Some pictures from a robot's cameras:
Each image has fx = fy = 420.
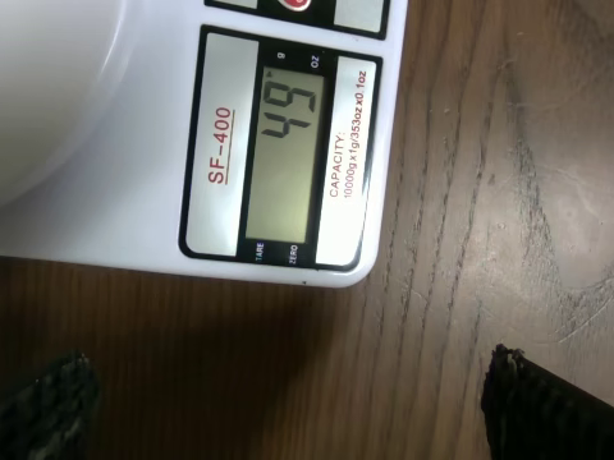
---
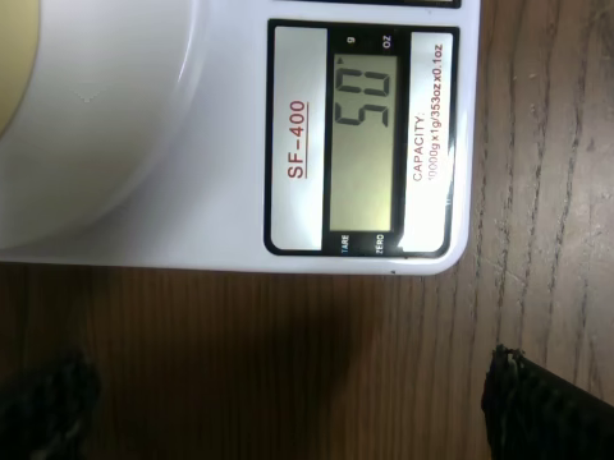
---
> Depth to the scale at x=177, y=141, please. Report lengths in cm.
12.0
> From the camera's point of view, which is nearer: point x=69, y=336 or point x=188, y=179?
point x=188, y=179
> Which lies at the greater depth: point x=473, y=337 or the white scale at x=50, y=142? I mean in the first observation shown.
point x=473, y=337
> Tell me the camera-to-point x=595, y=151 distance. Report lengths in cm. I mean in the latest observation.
13.9
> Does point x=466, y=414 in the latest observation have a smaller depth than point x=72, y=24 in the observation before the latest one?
Nope
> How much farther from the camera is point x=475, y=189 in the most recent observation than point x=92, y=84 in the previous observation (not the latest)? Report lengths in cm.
3.5
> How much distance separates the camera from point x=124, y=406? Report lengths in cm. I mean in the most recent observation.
15.4
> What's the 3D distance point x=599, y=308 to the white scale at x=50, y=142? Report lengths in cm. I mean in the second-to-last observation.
19.2
